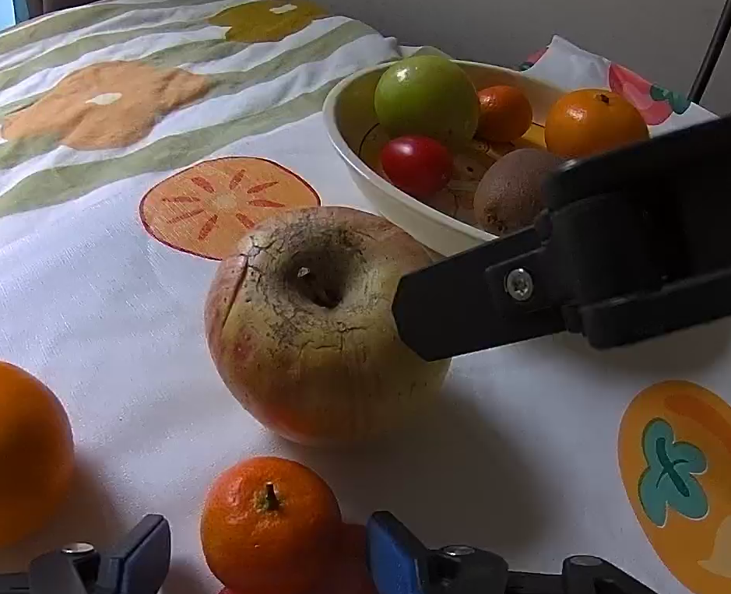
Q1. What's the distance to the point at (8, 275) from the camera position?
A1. 22.5 cm

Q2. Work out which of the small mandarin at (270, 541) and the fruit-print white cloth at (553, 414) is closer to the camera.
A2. the small mandarin

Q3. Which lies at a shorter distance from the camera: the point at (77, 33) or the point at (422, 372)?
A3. the point at (422, 372)

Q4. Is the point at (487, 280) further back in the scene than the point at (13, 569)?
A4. no

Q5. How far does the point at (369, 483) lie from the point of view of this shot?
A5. 17.5 cm

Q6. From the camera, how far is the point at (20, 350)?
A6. 19.5 cm

